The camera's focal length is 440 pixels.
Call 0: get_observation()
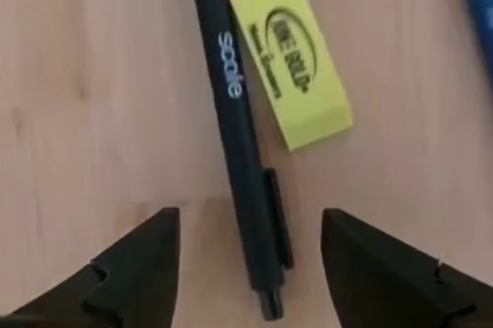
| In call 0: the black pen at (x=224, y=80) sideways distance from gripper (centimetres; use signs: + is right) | -0.7 |
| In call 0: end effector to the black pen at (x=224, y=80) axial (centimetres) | 2.1 |
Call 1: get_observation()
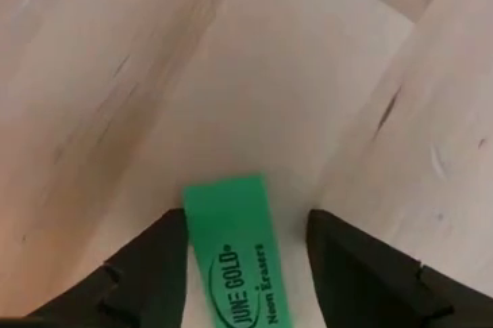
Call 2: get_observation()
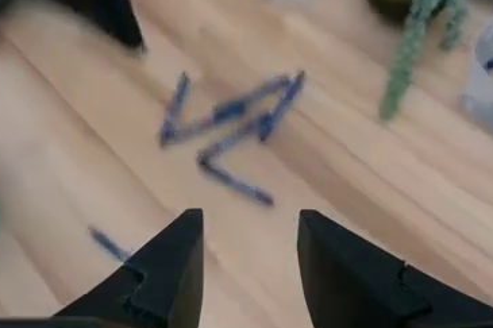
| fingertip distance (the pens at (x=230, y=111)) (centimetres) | 35.7 |
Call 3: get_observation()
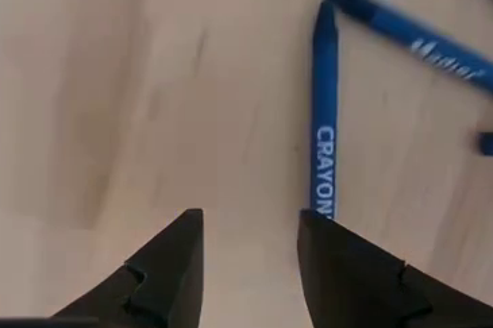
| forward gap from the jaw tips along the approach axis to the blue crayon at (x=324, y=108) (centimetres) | 3.4 |
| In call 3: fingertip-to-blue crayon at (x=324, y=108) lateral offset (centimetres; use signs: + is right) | 2.3 |
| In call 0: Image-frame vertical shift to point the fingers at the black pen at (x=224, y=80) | up |
